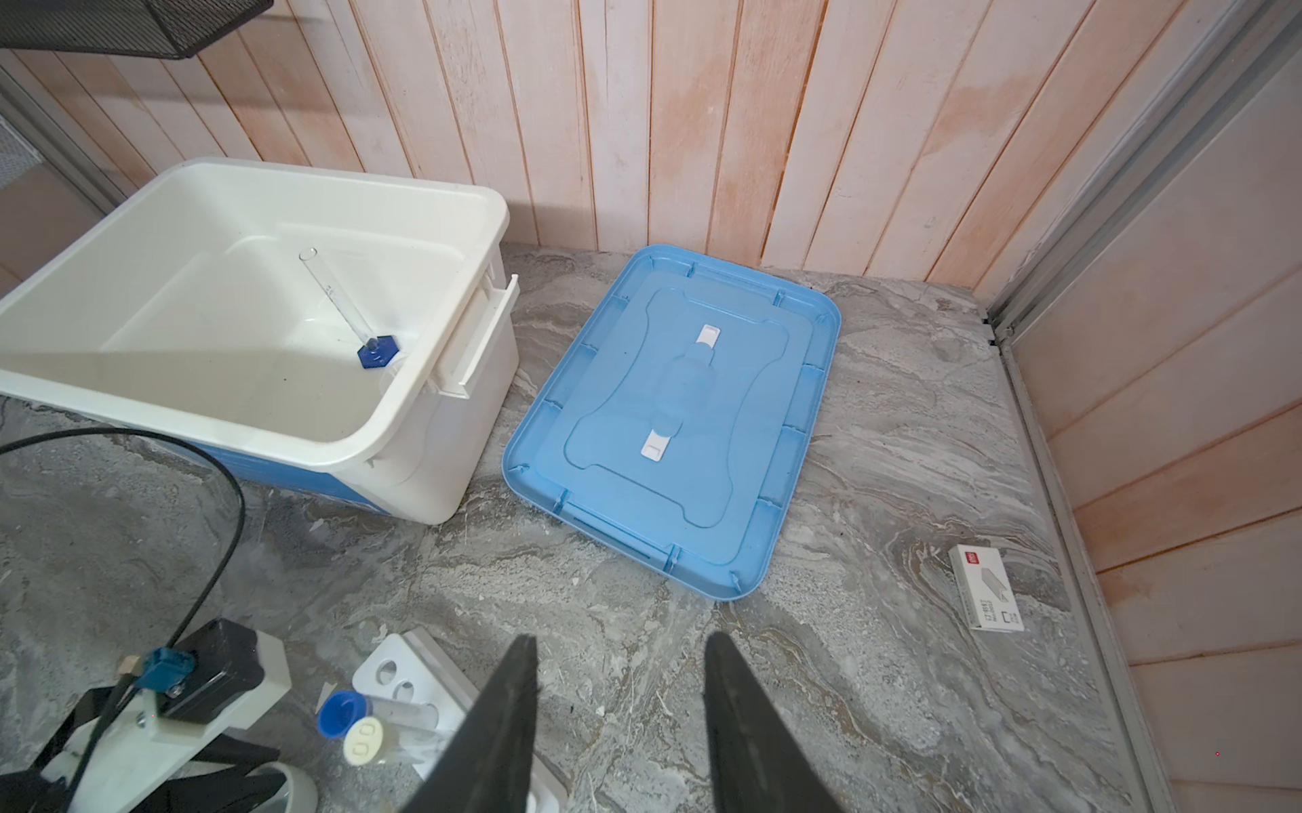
Judging by the image, how wide do you think the small white box located at 978,566 is? In cm, please. Number only.

3.8

For this image, determine the depth of the white bin. In cm, please. Number only.

41.3

